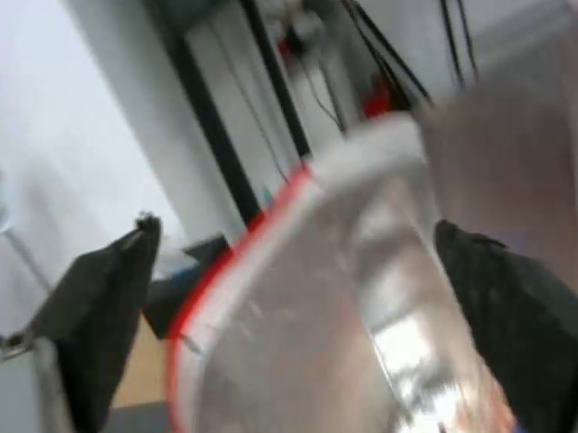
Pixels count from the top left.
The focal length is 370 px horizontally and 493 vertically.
Does the camera see the point at x=39, y=152 from a shorter distance than the point at x=316, y=127?
a. No
b. Yes
Answer:
b. Yes
Does the camera see the point at x=519, y=293 from a shorter distance than the point at x=69, y=79?
a. No
b. Yes
Answer:
b. Yes
Does the camera see the point at x=54, y=234 from a shorter distance than the point at x=115, y=177?
a. Yes
b. No
Answer:
b. No
How far does the point at x=58, y=192 lie from the point of view of this shot?
a. 188 cm
b. 390 cm
c. 91 cm
Answer:
c. 91 cm
Give me the direct distance from the point at x=39, y=152 to the point at x=69, y=79.
a. 12 cm
b. 21 cm
c. 37 cm
Answer:
b. 21 cm
Could you work out the distance between the point at x=316, y=127 and the point at x=58, y=192?
a. 113 cm
b. 175 cm
Answer:
a. 113 cm
Distance, the point at x=54, y=234 to the point at x=519, y=293?
a. 182 cm
b. 45 cm
c. 114 cm
d. 72 cm
Answer:
c. 114 cm
